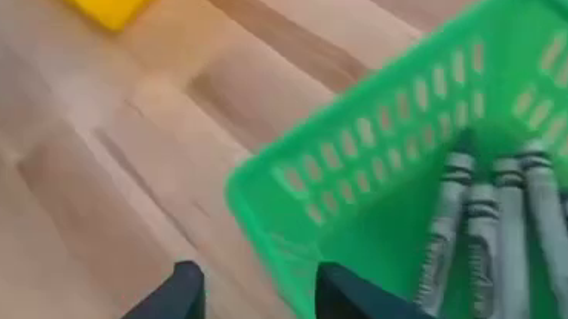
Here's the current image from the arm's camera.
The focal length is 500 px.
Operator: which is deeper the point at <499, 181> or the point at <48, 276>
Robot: point at <48, 276>
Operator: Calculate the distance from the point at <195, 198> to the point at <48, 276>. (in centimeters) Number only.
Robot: 8.0
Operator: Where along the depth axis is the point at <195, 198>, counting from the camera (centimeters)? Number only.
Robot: 21.8
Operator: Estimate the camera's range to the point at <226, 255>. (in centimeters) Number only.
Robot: 20.4
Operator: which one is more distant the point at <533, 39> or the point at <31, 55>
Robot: point at <31, 55>
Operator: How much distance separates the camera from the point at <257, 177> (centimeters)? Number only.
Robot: 15.4
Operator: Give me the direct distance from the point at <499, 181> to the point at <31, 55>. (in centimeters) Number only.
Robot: 25.1
